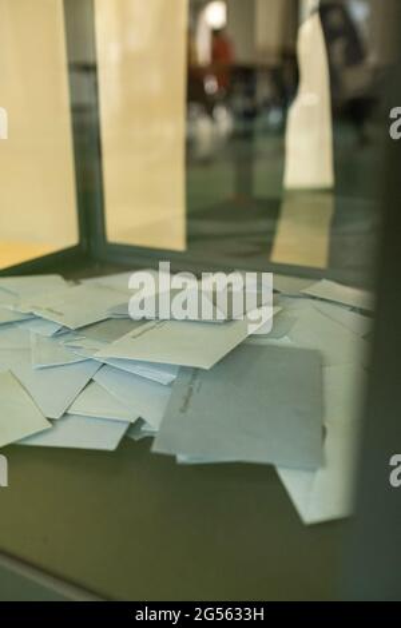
[request] wondering how long the white envelope at (179, 342) is
[reply] roughly 130 mm
